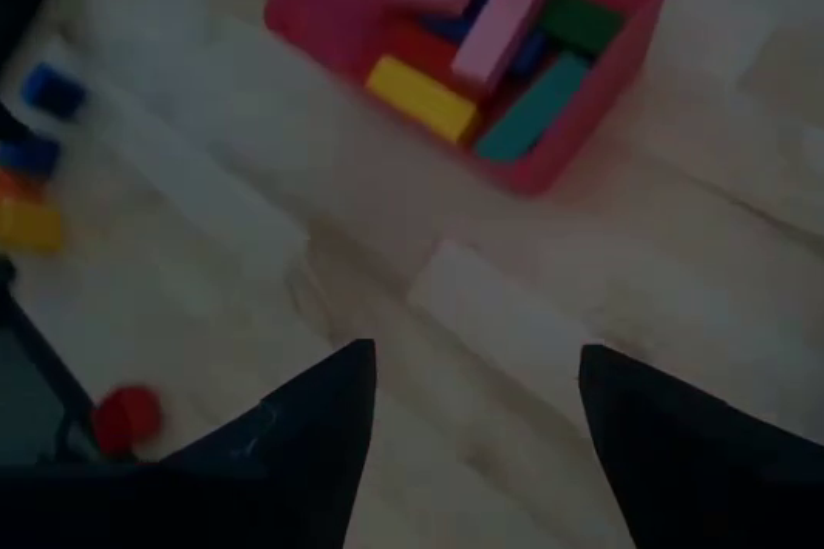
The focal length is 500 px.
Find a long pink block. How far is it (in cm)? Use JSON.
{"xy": [504, 20], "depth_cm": 26.3}
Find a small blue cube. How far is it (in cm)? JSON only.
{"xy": [54, 93], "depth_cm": 41.0}
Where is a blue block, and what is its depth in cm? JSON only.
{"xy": [31, 156], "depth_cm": 41.2}
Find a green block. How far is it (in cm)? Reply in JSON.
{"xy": [512, 136], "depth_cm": 26.5}
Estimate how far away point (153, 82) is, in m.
0.40
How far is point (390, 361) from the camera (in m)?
0.29
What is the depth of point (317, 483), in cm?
7.0
